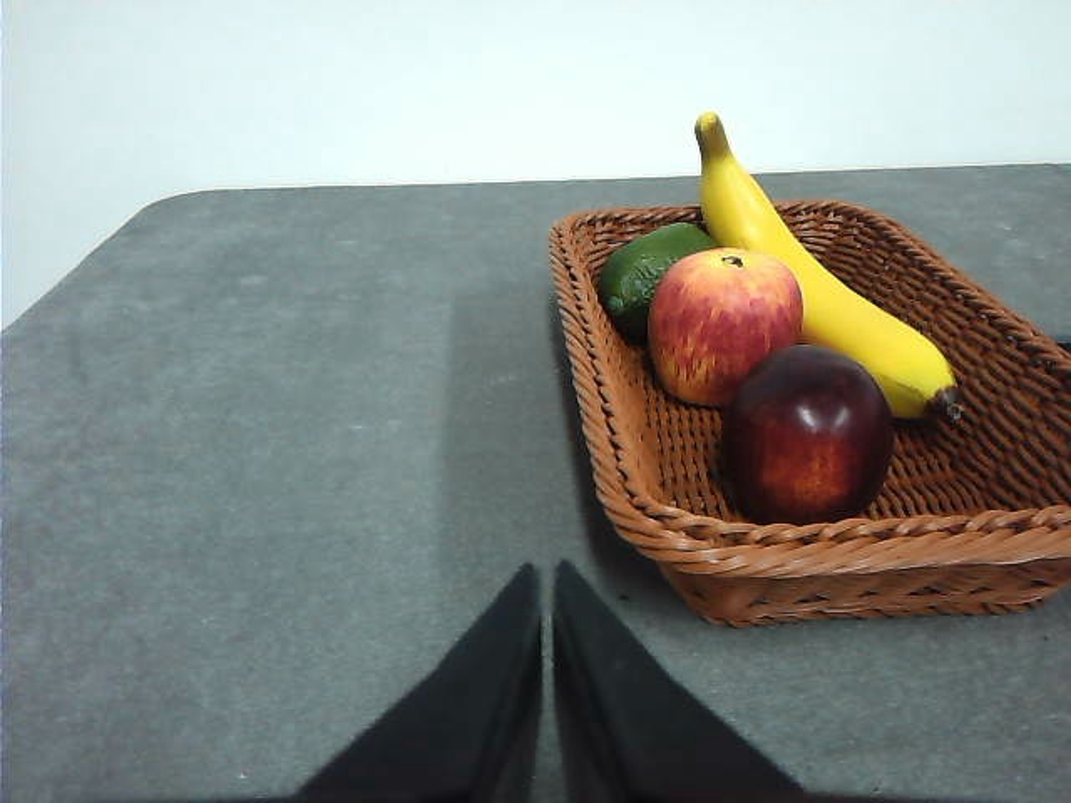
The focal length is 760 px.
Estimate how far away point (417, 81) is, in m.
0.65
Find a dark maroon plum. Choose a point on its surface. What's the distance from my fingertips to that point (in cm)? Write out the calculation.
Where the fingertips would meet: pixel (554, 585), depth: about 12.3 cm
Dark maroon plum: pixel (807, 432), depth: about 26.5 cm
Ahead = object depth - fingertip depth = 26.5 - 12.3 = 14.2 cm
Right of the fingertips: about 8.9 cm
Down from the fingertips: about -1.9 cm
Total distance = sqrt(ahead^2 + right^2 + down^2) = sqrt(14.2^2 + 8.9^2 + (-1.9)^2) = 16.9 cm
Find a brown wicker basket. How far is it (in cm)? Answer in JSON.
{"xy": [787, 554], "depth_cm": 20.9}
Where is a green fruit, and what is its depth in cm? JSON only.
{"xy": [645, 270], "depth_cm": 39.1}
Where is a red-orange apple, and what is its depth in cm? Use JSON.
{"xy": [723, 323], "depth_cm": 32.5}
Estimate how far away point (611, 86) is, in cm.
67.2
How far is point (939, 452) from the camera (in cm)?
33.0
